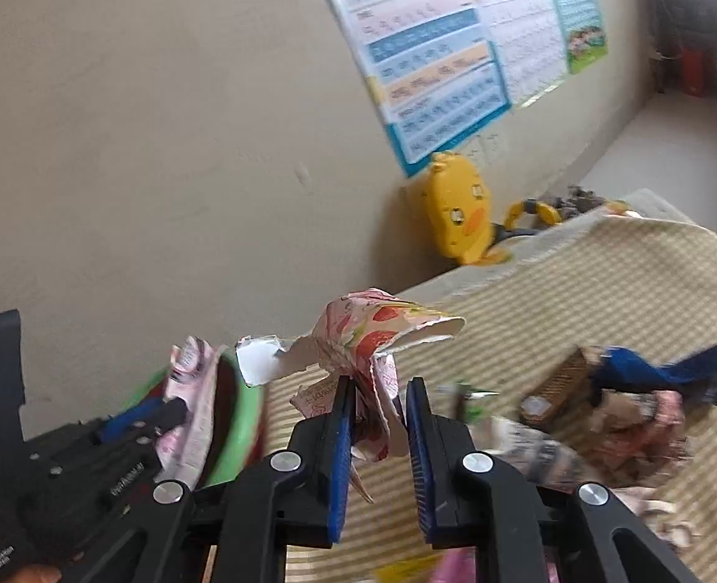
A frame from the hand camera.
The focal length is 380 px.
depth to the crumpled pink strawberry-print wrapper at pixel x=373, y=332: 114 millimetres.
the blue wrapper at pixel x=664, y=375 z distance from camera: 204 millimetres.
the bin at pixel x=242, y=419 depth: 327 millimetres.
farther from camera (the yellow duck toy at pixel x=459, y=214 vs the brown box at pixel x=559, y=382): The yellow duck toy.
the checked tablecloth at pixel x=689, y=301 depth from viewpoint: 263 millimetres.
